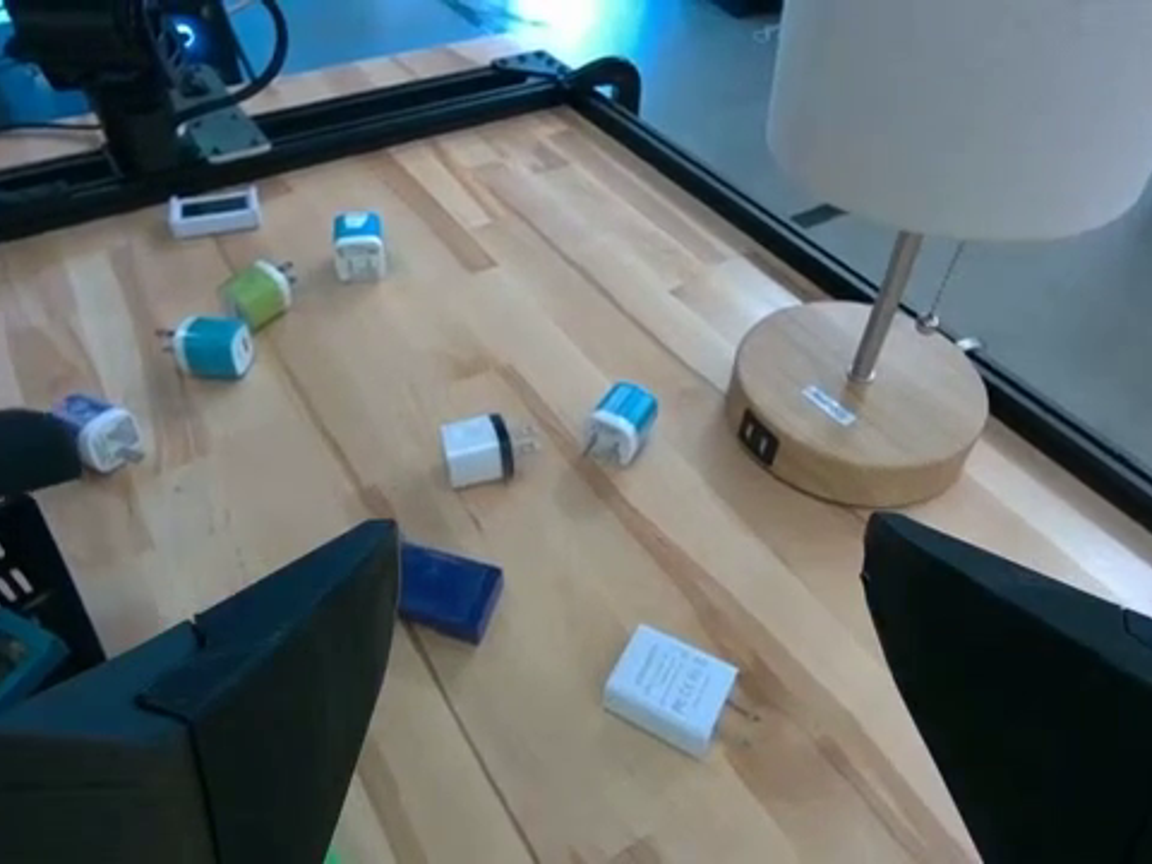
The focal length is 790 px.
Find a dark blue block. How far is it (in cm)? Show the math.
Pixel: (450, 586)
Edge pixels: (435, 627), (455, 555)
Span in the image = sqrt((455 - 435)^2 + (627 - 555)^2) = 75 px
Real span ≈ 3.4 cm
Depth = focal length * real span / span in the image = 790 * 3.4 / 75 = 35.8 cm
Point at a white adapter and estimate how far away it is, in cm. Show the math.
Pixel: (668, 682)
Edge pixels: (618, 663), (719, 713)
Span in the image = sqrt((719 - 618)^2 + (713 - 663)^2) = 113 px
Real span ≈ 4.5 cm
Depth = focal length * real span / span in the image = 790 * 4.5 / 113 = 31.5 cm
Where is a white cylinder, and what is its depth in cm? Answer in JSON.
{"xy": [973, 118], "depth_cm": 26.5}
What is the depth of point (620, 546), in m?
0.40
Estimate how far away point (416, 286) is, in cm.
54.0
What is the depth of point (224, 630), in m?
0.07
